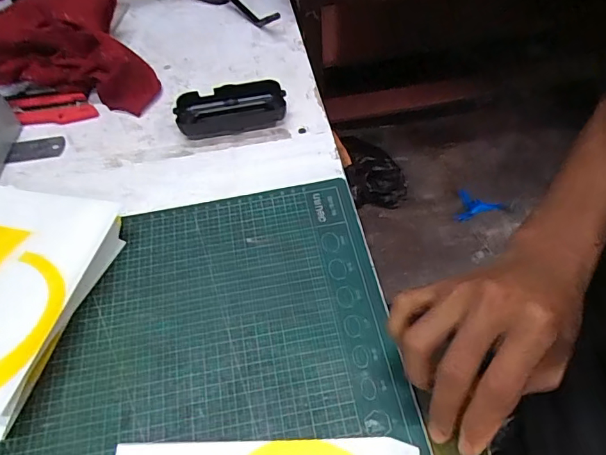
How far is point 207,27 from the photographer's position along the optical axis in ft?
2.100

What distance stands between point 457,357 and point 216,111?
0.374m

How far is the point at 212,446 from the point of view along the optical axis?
0.307m

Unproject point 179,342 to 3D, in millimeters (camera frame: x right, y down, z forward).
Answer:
(-94, 88, 356)

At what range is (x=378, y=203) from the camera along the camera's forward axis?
133.4 centimetres

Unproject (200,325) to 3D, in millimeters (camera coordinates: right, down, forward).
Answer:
(-80, 76, 363)

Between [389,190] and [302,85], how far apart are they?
850 millimetres

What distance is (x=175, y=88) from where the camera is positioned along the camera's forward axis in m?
0.559

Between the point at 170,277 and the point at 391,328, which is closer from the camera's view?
the point at 391,328

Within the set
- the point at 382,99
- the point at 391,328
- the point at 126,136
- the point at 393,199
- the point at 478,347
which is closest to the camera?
the point at 478,347

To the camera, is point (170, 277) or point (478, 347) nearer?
point (478, 347)

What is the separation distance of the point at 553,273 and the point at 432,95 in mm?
958

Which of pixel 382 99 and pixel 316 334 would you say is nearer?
pixel 316 334

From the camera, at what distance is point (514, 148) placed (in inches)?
56.17

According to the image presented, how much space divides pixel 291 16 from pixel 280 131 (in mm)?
245

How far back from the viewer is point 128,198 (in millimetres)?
453

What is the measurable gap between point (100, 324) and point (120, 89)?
295 millimetres

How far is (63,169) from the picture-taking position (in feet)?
1.596

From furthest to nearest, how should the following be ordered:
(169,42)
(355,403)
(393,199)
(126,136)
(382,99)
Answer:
(393,199)
(382,99)
(169,42)
(126,136)
(355,403)

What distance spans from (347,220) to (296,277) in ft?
0.234

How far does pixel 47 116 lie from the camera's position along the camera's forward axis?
1.765 feet

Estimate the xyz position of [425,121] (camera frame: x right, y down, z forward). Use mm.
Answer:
(408, -355, 1556)

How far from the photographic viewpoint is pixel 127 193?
18.01 inches
